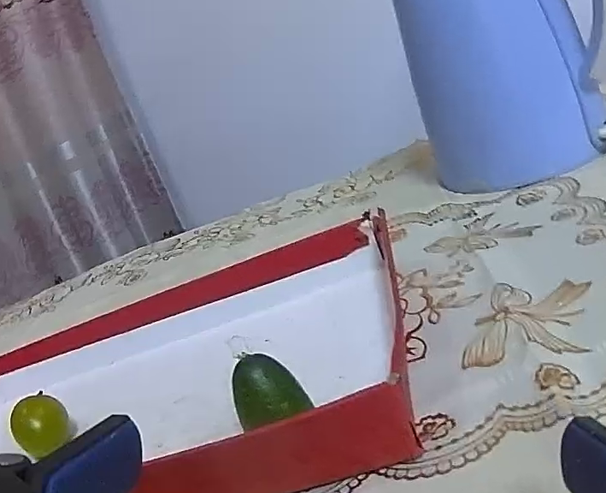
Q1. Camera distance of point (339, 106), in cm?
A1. 123.7 cm.

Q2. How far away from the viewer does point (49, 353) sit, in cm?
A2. 43.2 cm.

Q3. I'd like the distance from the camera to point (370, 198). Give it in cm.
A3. 57.7 cm.

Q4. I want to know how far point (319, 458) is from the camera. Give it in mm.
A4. 220 mm.

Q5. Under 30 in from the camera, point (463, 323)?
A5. Yes.

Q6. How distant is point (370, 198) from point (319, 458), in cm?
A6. 38.1 cm.

